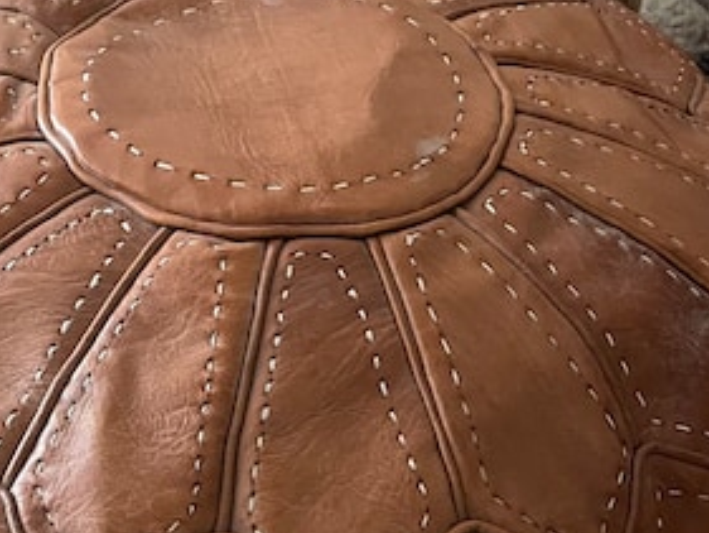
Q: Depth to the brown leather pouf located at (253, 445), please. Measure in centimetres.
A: 101.0 centimetres.
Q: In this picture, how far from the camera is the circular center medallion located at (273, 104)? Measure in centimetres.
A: 110.2 centimetres.
